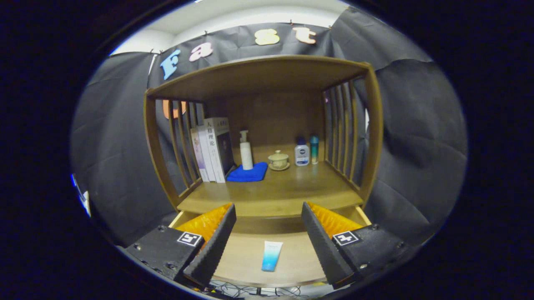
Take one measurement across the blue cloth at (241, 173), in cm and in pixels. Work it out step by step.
Real size ≈ 14.9 cm
Opposite edges: (227, 176), (265, 170)
Size in pixels = sqrt((265 - 227)^2 + (176 - 170)^2) = 38 px
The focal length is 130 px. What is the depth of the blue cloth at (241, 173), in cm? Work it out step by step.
Distance from the camera = focal length * real size / size in pixels = 130 * 14.9 / 38 = 51.0 cm
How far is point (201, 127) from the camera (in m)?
0.41
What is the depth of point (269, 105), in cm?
53.9
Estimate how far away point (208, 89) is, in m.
0.34
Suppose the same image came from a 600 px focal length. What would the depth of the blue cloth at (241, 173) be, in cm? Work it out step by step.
Distance from the camera = focal length * real size / size in pixels = 600 * 14.9 / 38 = 235.3 cm
